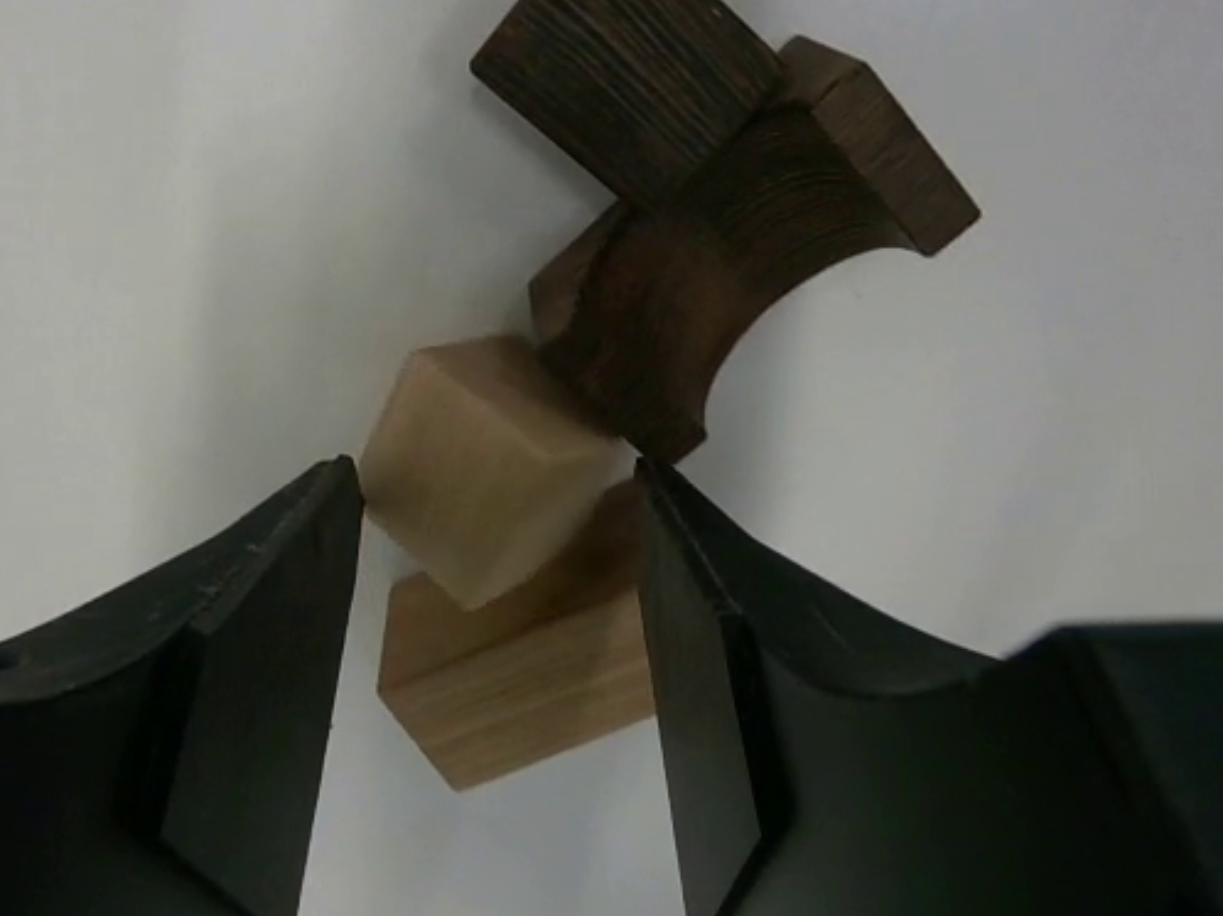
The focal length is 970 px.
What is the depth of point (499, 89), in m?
0.137
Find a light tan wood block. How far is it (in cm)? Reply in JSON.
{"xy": [502, 686], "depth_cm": 16.6}
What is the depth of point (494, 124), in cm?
15.4
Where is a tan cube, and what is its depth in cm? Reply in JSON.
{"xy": [485, 465], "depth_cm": 14.0}
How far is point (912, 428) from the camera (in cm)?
18.1
